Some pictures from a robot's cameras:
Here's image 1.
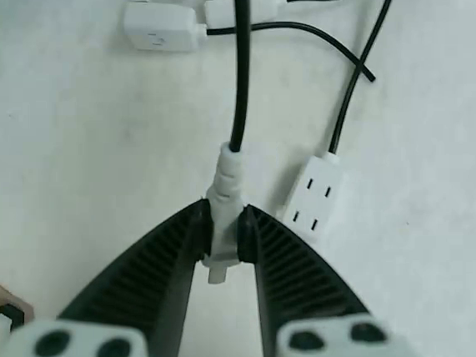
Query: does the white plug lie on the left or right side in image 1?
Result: left
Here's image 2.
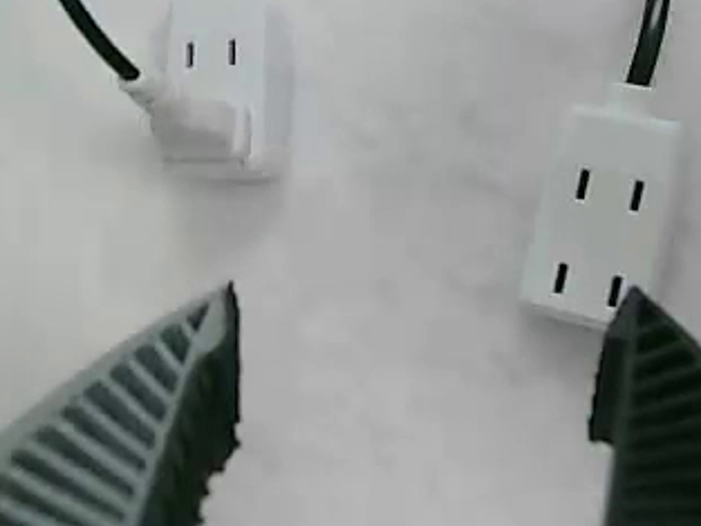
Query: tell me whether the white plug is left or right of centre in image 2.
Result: right
